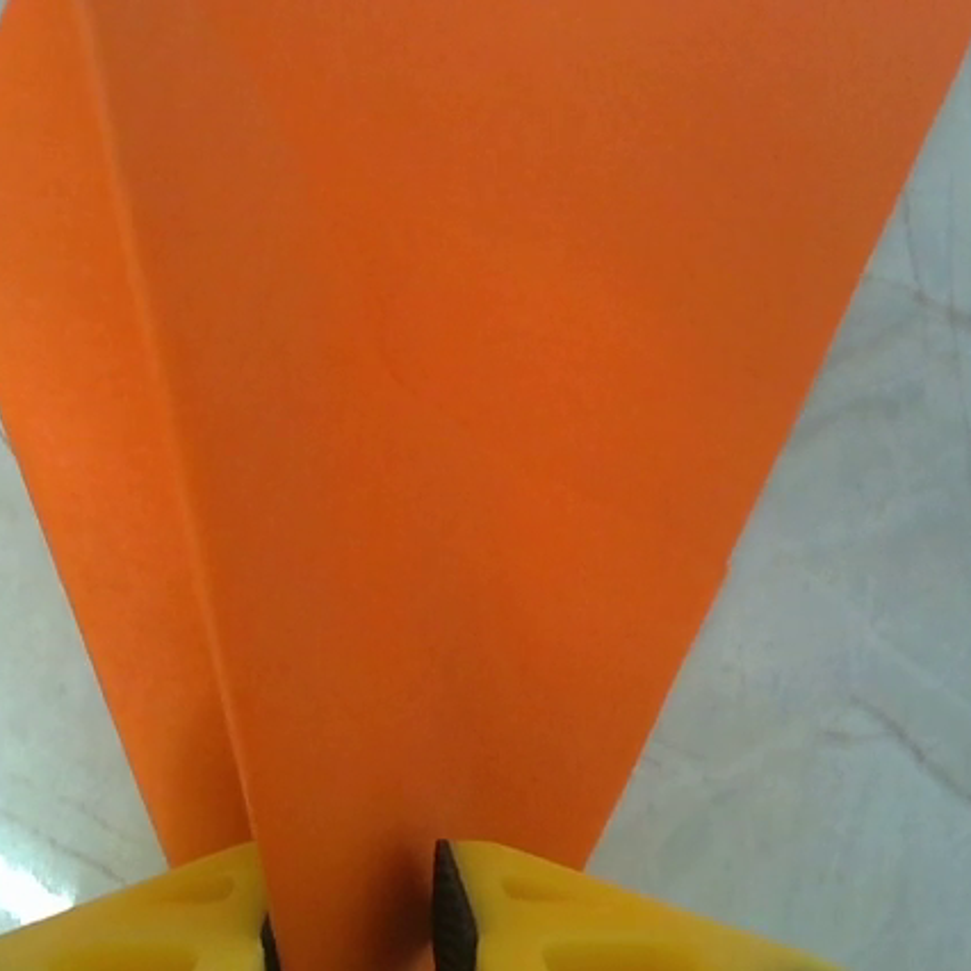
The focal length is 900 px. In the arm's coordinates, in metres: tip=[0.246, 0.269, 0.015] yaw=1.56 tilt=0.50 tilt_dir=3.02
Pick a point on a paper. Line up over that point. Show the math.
Paper: pixel (461, 454)
Spot straight below the gripper: (370, 888)
Gap right in the image ≈ 0.011 m
Gap up in the image ≈ 0.045 m
Image right, in the arm's axes = (cos(yaw), sin(yaw)) = (cos(1.56), sin(1.56)) = (0.011, 1.000)
Image up, in the arm's axes = (-sin(yaw), cos(yaw)) = (-1.000, 0.011)
Move = gap right · image right + gap up · image up = 0.011 · (0.011, 1.000) + 0.045 · (-1.000, 0.011) = (-0.045, 0.011) m
Target = tip + move = (0.246, 0.269) + (-0.045, 0.011) = (0.201, 0.280) m
Length of the move = √((-0.045)² + 0.011²) = 0.046 m
Lined up to begin with (within 0.02 m)? 0.046 ≥ 0.02, so no
